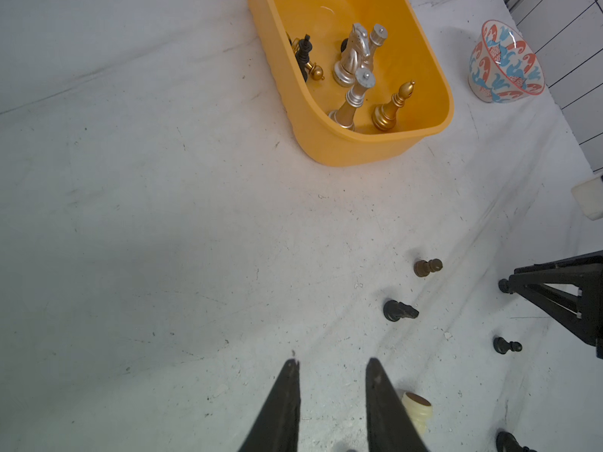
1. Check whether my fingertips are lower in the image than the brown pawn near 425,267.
Yes.
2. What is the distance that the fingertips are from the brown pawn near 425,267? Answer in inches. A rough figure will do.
7 inches.
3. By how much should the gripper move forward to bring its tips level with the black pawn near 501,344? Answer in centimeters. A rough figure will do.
12 centimeters.
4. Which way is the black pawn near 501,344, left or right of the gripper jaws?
Right.
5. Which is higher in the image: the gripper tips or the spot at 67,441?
The gripper tips.
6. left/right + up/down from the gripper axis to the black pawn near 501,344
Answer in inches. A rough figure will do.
7 inches right; 5 inches down.
